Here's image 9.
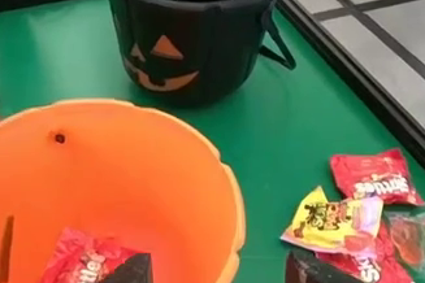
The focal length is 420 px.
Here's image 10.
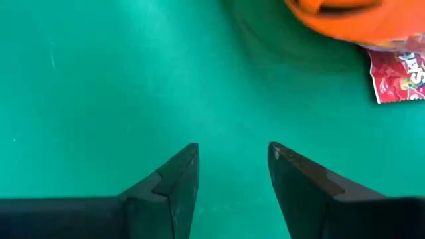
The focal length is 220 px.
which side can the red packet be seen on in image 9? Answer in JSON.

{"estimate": "left"}

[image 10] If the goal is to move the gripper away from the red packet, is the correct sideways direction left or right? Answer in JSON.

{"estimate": "left"}

